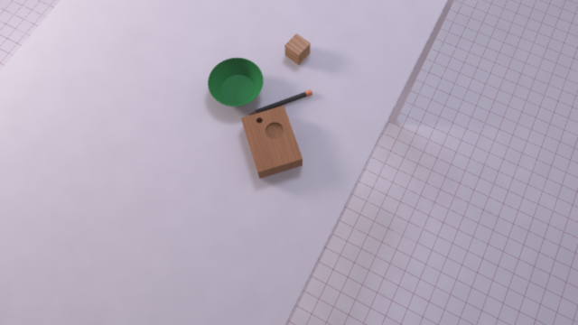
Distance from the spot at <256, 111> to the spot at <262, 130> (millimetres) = 58
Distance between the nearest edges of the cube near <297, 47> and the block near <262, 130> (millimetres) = 110
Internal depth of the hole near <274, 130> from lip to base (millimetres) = 7
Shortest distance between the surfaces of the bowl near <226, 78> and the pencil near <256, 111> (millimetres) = 18
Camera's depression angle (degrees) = 70
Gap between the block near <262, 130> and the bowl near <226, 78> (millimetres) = 24
